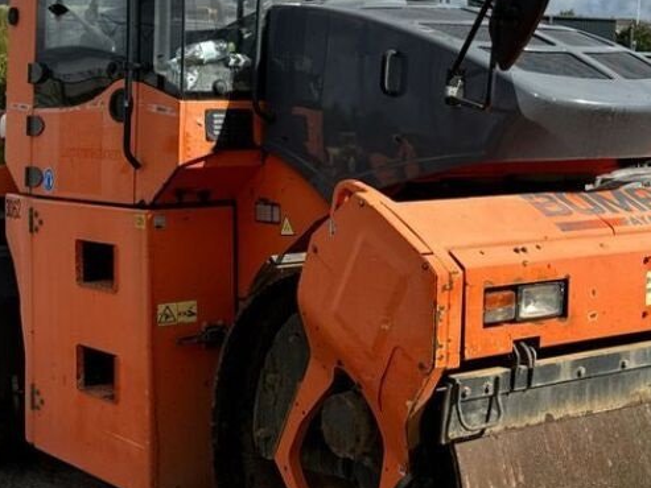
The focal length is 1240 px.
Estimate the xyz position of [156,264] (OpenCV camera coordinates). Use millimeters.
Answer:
(-568, 67, 4189)

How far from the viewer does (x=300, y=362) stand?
3.66 meters

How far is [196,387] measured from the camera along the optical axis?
14.1 feet

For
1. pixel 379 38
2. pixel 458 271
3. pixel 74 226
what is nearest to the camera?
pixel 458 271

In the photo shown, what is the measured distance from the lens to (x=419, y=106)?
11.6ft

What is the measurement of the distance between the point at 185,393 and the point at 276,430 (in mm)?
648

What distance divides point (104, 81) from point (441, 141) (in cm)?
150

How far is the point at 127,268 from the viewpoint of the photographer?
4.30 metres

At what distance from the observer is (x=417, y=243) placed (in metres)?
3.02

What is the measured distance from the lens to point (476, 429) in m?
3.08

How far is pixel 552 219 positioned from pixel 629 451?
0.66 m

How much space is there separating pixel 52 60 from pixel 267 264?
5.39 ft

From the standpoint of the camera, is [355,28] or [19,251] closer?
[355,28]

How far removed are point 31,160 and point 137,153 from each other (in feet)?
3.03

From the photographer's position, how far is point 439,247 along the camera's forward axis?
3.03m

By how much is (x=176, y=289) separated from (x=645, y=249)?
164cm

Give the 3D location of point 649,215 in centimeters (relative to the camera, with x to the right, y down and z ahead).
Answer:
(92, -8, 353)

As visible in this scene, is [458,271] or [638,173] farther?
[638,173]

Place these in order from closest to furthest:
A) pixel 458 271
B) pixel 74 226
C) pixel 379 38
1. pixel 458 271
2. pixel 379 38
3. pixel 74 226

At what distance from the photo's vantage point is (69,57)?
470cm

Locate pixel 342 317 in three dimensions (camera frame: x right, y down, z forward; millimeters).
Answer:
(44, 187, 3201)

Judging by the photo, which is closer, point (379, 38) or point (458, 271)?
point (458, 271)

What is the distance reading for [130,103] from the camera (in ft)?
13.9
